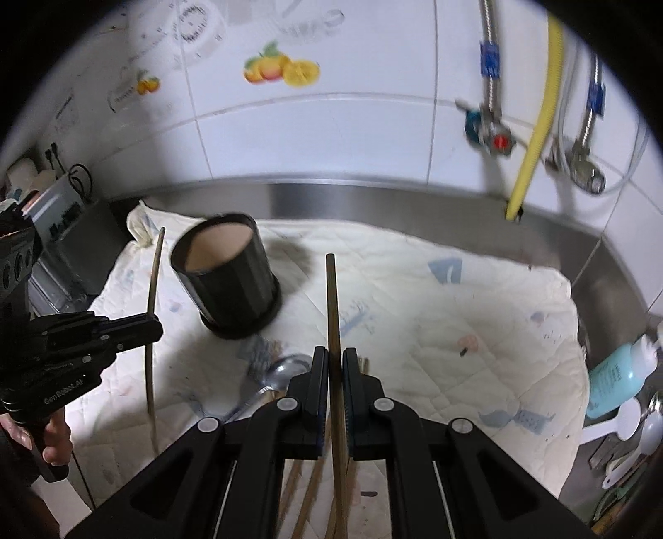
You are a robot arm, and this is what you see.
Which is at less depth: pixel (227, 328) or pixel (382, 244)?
Pixel (227, 328).
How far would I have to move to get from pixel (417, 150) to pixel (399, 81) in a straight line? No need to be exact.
Approximately 91 millimetres.
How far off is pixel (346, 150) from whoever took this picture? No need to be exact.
Approximately 289 millimetres.
